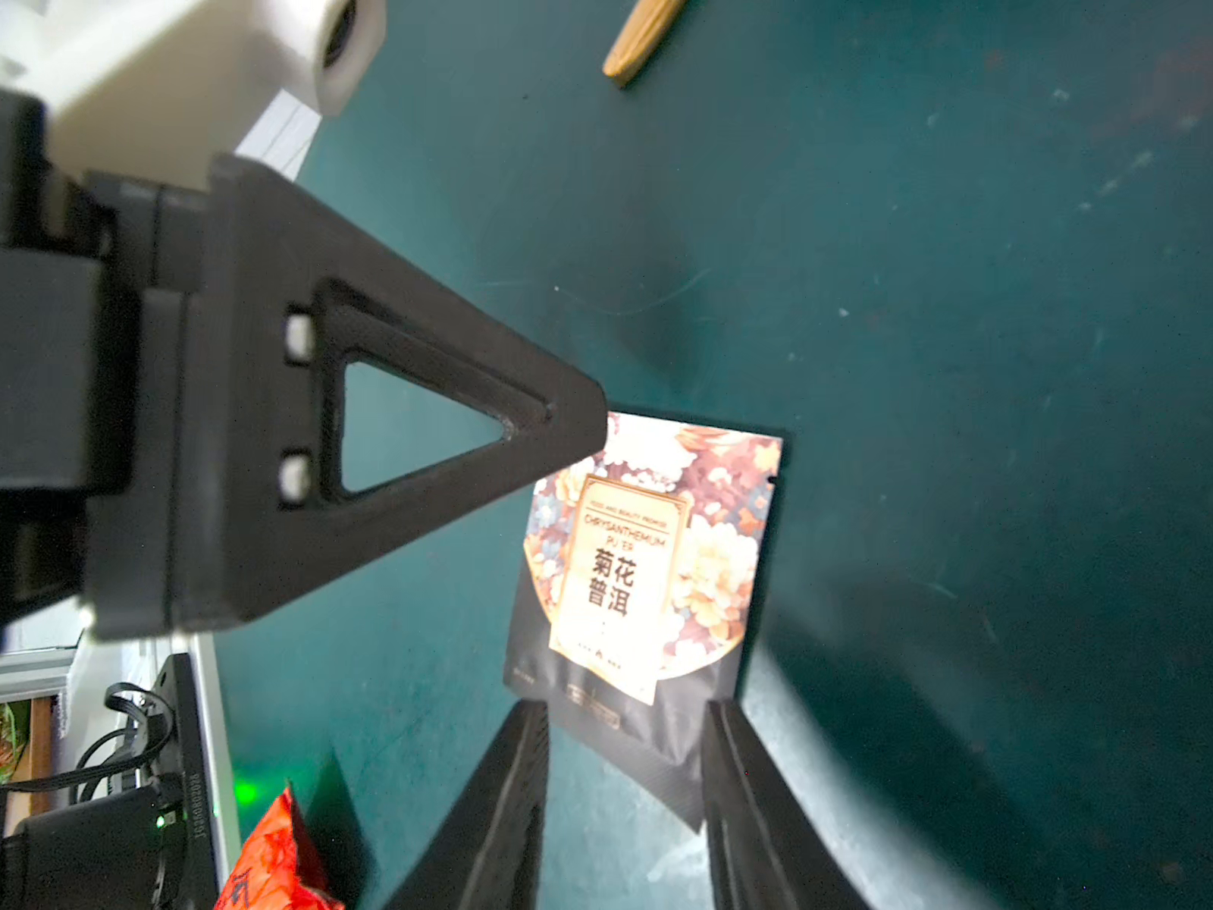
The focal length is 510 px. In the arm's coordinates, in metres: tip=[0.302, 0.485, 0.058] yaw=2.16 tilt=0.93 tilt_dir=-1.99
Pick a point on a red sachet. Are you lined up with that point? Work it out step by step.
Red sachet: pixel (280, 880)
Spot straight below the gripper: (708, 700)
Gap right in the image ≈ -0.178 m
Gap up in the image ≈ -0.076 m
Image right, in the arm's axes = (cos(yaw), sin(yaw)) = (cos(2.16), sin(2.16)) = (-0.556, 0.831)
Image up, in the arm's axes = (-sin(yaw), cos(yaw)) = (-0.831, -0.556)
Move = gap right × image right + gap up × image up = -0.178 × (-0.556, 0.831) + (-0.076) × (-0.831, -0.556) = (0.162, -0.106) m
Goal = tip + move = (0.302, 0.485) + (0.162, -0.106) = (0.464, 0.379) m
Distance to move = √(0.162² + (-0.106)²) = 0.194 m
Lined up (within 0.02 m)? 0.194 ≥ 0.02, so no
